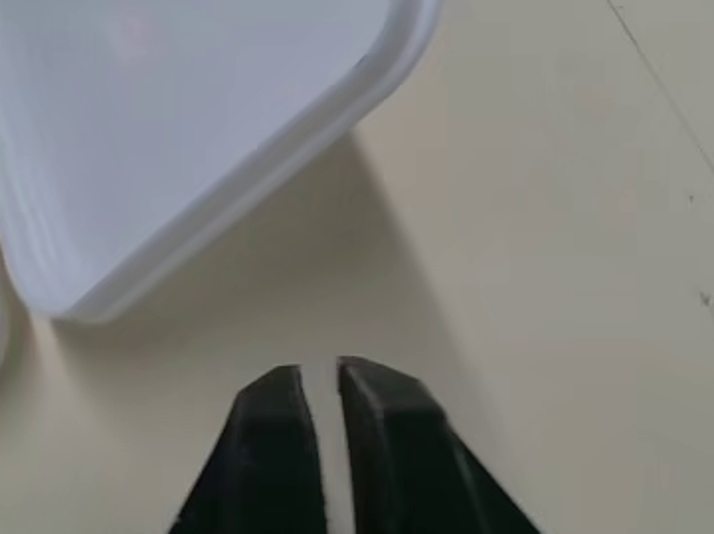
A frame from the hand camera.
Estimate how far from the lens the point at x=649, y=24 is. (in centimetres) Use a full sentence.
Relative to the camera, the point at x=649, y=24 sits at a depth of 23.6 centimetres.
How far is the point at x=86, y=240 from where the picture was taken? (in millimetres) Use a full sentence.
The range from the camera to the point at x=86, y=240 is 136 millimetres.
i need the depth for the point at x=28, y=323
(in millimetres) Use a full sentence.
From the lens, the point at x=28, y=323 is about 140 millimetres away.
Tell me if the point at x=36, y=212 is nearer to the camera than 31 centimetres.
yes
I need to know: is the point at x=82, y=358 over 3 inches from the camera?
yes
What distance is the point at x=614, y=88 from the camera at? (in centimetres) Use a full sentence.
Seen from the camera, the point at x=614, y=88 lies at a depth of 22.0 centimetres.
